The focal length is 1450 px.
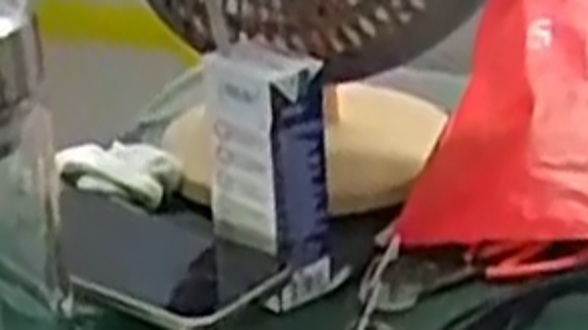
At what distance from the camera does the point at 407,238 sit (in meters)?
0.826

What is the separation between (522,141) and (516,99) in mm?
45

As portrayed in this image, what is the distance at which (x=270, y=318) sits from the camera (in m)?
0.752

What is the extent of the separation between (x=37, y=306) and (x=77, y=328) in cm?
3.2

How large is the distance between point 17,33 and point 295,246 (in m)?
0.222

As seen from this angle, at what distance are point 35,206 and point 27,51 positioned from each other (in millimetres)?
77

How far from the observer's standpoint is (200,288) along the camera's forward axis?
72.2 centimetres

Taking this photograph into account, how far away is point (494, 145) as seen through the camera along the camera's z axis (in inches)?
31.74

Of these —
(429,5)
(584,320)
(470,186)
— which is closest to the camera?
(584,320)

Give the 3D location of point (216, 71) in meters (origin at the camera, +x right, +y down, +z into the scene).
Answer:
(-0.041, -0.049, 0.762)

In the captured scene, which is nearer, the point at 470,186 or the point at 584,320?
the point at 584,320

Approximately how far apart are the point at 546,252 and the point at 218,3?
224 millimetres

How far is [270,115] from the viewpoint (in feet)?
2.355

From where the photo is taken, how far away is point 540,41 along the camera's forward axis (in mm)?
879

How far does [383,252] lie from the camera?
0.790 meters

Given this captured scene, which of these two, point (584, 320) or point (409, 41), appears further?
point (409, 41)

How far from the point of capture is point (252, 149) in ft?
2.420

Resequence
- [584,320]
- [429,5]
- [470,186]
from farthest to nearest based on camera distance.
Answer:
[429,5] → [470,186] → [584,320]

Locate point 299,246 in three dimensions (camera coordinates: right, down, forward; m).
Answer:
(0.003, 0.042, 0.744)

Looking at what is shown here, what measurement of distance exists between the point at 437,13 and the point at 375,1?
0.068 meters

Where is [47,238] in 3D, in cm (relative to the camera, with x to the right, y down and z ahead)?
(-10.9, 3.2, 63.5)

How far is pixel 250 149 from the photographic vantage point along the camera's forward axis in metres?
0.738
